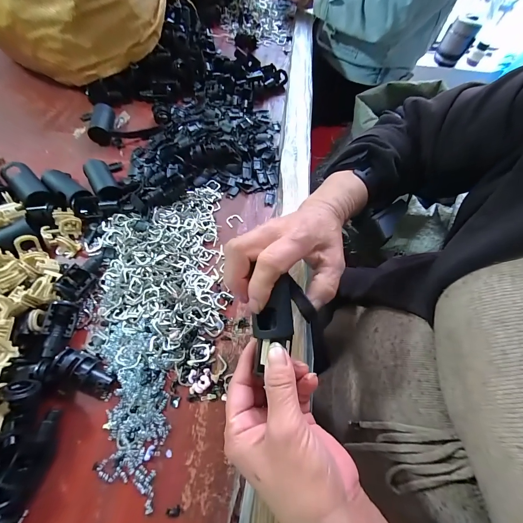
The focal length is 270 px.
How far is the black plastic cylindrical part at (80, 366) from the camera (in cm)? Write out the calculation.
Edges: (52, 363), (115, 378)
Real span ≈ 6.0 cm
Span in pixels = sqrt((115 - 52)^2 + (378 - 363)^2) = 65 px
Depth = focal length * real span / span in pixels = 270 * 6.0 / 65 = 24.9 cm
